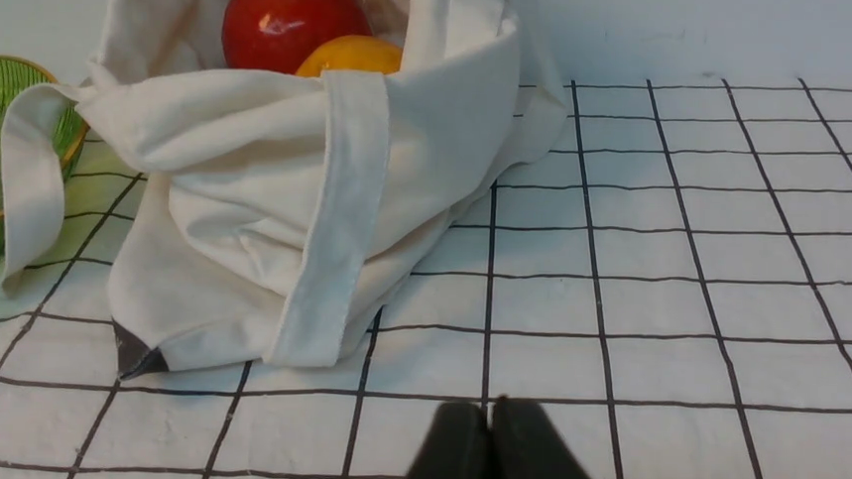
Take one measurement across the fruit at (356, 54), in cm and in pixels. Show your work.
Actual size ≈ 4.9 cm
Endpoints: (308, 56), (402, 54)
Apparent size = √((402 - 308)² + (56 - 54)²) = 94 px
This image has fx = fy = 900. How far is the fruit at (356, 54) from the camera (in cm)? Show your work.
Depth = focal length × actual size / apparent size = 900 × 4.9 / 94 = 46.9 cm
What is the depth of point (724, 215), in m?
0.48
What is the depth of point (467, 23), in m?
0.45
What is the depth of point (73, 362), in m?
0.37
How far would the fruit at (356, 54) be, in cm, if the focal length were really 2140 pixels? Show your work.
Depth = focal length × actual size / apparent size = 2140 × 4.9 / 94 = 111.6 cm
